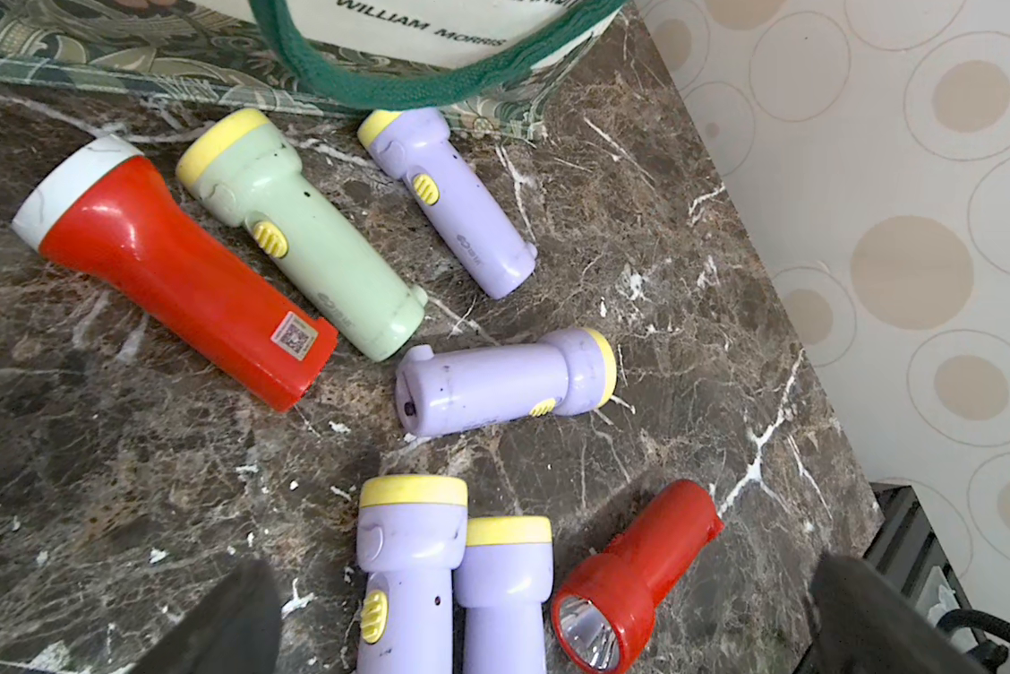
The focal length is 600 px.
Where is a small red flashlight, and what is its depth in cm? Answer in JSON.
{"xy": [632, 583], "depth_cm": 29.4}
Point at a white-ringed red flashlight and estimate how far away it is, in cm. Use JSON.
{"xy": [175, 263], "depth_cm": 23.1}
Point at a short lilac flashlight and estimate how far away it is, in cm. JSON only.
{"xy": [456, 199], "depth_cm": 33.6}
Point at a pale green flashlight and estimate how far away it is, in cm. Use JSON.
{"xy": [307, 246], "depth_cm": 26.8}
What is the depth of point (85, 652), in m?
0.197
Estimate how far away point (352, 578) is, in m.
0.256
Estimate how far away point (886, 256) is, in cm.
59.6
